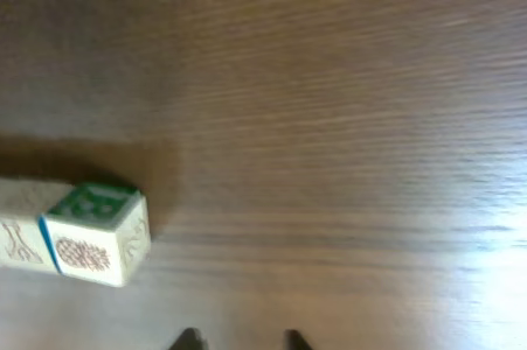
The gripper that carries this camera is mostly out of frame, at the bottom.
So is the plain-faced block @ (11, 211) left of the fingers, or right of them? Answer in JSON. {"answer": "left"}
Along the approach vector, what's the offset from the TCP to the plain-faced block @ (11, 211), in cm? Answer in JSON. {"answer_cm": 6.9}
